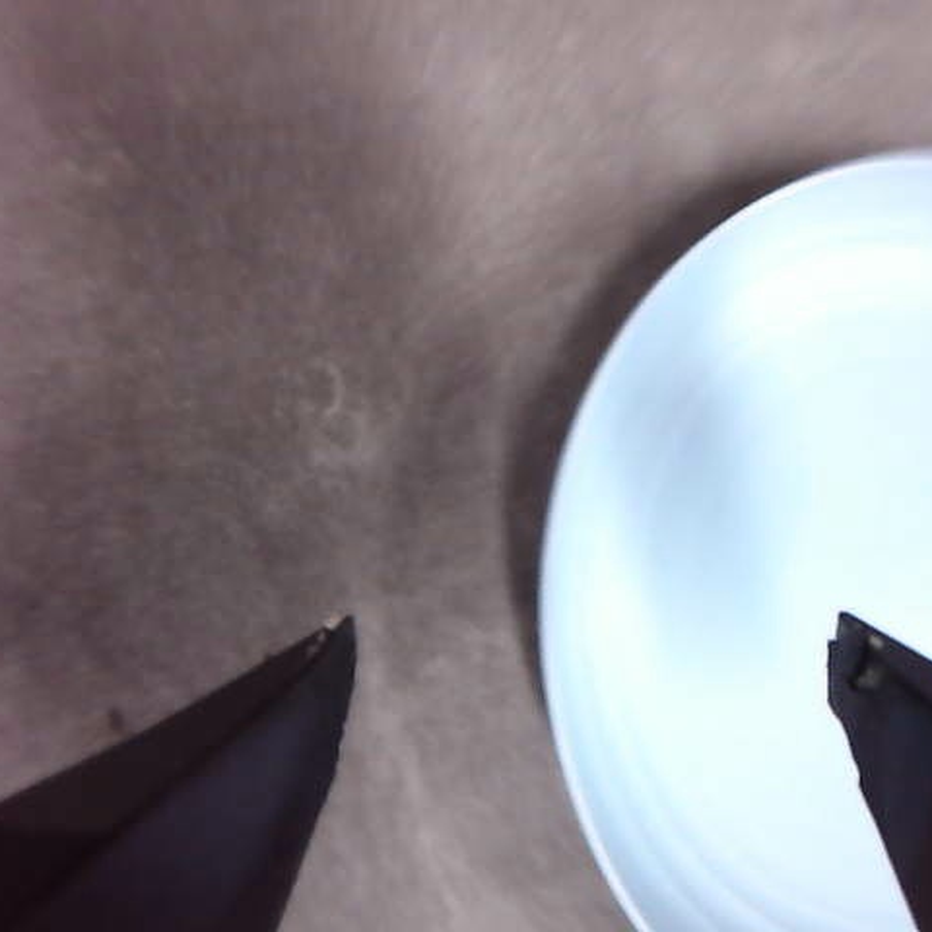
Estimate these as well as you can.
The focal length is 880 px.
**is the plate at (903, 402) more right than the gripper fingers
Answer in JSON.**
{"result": true}

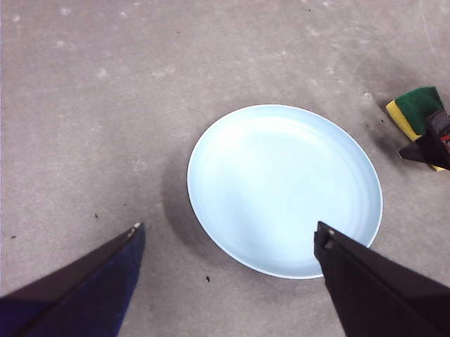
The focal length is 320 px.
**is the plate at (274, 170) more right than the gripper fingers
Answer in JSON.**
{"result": true}

